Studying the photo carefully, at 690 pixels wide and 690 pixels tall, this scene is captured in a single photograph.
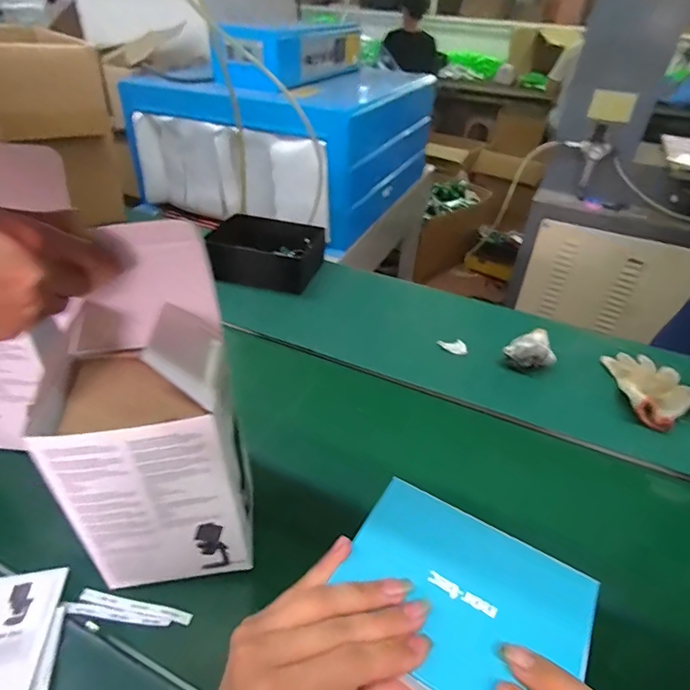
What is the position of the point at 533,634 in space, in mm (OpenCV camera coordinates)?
(112, 171, 280)

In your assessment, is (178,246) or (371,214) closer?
(178,246)

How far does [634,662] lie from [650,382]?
1.474 feet

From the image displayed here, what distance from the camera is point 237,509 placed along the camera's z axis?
47.7 cm

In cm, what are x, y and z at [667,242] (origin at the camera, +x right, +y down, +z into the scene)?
(105.8, -33.6, 154.8)

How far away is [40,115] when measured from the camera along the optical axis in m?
1.052

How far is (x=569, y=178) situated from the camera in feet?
5.601

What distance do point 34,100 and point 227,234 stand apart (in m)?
0.480

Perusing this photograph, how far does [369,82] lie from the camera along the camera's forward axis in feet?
6.045

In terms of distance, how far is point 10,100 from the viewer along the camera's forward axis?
0.985 metres

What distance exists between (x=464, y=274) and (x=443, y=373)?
7.016ft

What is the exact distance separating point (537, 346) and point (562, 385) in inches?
3.12

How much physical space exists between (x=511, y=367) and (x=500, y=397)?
0.230 feet

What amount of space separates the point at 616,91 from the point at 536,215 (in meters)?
0.439

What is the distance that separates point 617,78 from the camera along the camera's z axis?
1568mm

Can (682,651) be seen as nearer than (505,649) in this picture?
No

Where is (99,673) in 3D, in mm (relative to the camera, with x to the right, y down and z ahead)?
(-238, 318, 463)

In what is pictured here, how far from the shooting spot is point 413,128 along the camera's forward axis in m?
1.762

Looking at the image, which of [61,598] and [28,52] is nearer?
[61,598]

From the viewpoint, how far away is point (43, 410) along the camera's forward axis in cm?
40.6

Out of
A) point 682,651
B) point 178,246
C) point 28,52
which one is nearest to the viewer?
point 178,246

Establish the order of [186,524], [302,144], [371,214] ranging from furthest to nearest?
[371,214]
[302,144]
[186,524]

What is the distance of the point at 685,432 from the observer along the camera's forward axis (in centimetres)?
74.3
